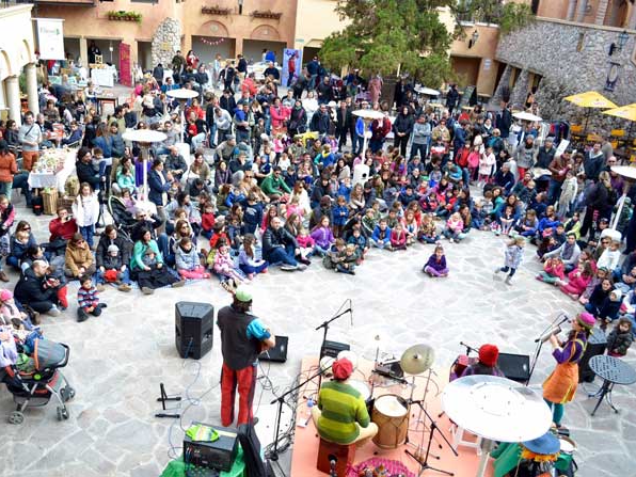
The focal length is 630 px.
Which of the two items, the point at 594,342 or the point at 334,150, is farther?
the point at 334,150

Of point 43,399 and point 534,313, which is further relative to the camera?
point 534,313

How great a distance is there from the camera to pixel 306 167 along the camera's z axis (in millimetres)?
15521

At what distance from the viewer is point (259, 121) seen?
60.5 ft

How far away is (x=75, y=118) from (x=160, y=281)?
34.1 ft

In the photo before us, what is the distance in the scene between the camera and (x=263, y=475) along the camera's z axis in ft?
21.3

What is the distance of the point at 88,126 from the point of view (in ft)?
51.4

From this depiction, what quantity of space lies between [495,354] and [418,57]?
16037 mm

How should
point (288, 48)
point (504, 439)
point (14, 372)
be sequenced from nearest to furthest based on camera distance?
point (504, 439) → point (14, 372) → point (288, 48)

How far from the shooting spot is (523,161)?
18.1 metres

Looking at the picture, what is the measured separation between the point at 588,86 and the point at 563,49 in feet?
9.75

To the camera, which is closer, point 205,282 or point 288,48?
point 205,282

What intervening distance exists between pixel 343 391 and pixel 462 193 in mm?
10201

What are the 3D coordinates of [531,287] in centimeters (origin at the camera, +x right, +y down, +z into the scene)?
(432, 99, 1281)

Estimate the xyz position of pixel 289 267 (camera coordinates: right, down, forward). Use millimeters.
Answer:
(-558, 566, 12350)

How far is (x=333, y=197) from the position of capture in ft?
48.8

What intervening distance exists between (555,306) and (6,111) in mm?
16307

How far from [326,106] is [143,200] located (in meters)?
7.83

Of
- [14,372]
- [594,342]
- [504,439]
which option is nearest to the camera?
[504,439]

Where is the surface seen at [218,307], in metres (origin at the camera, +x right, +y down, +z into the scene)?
(-1.70, 1.18, 10.67)

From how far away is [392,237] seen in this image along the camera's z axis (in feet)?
45.6

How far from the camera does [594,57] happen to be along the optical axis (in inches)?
934

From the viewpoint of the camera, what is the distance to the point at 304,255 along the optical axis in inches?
501
